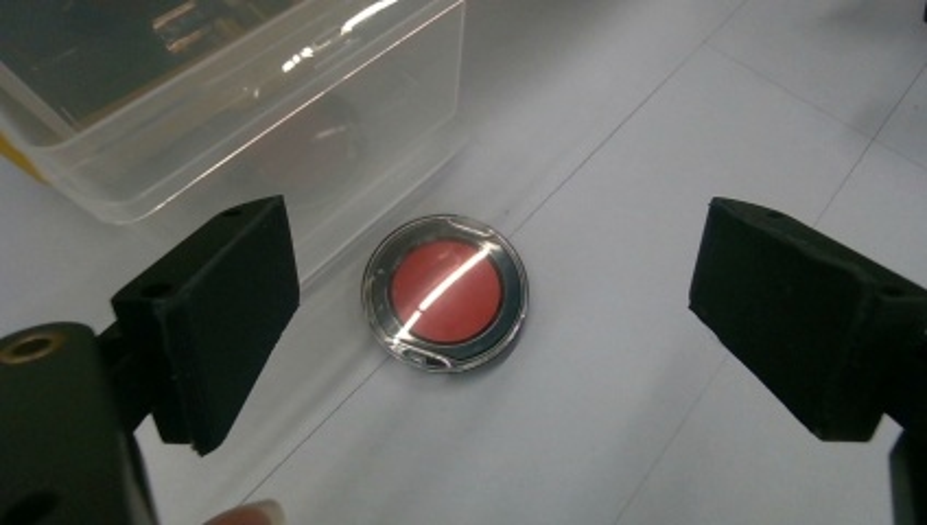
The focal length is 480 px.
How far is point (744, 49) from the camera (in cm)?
25.0
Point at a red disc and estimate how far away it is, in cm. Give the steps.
Pixel: (444, 289)
Edge pixels: (392, 292), (501, 292)
Span in the image = 501 - 392 = 109 px
Physical span: about 4.1 cm
Depth = focal length * physical span / span in the image = 480 * 4.1 / 109 = 18.1 cm
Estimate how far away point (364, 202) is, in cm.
20.1
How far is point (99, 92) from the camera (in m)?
0.216
